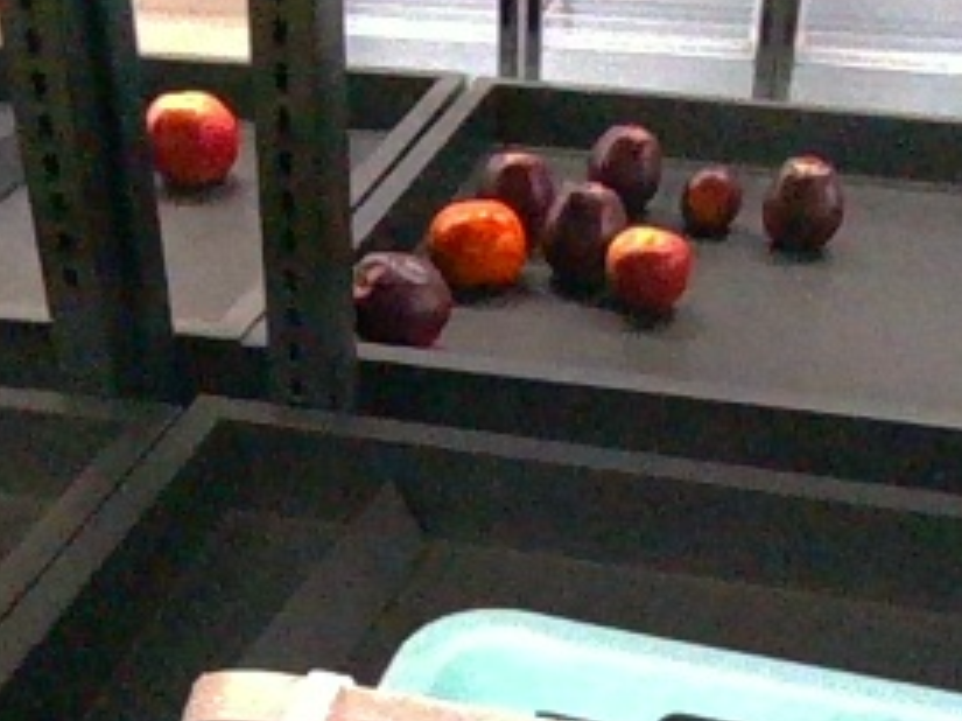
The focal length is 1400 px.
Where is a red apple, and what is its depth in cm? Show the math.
Pixel: (652, 260)
Edges: (648, 229), (648, 316)
Apparent size = 316 - 229 = 87 px
True size ≈ 7.5 cm
Distance = focal length * true size / apparent size = 1400 * 7.5 / 87 = 120.7 cm
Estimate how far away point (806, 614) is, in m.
0.83
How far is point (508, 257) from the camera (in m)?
1.22
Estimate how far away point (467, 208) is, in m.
1.22
